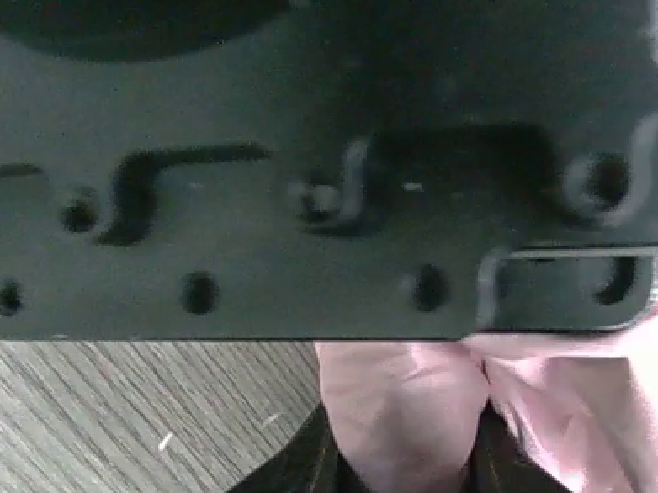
whats the distance gripper tips -> the black machined plate @ (451,105)
1) 7.5 cm
2) 5.2 cm
3) 3.5 cm
4) 10.9 cm
4) 10.9 cm
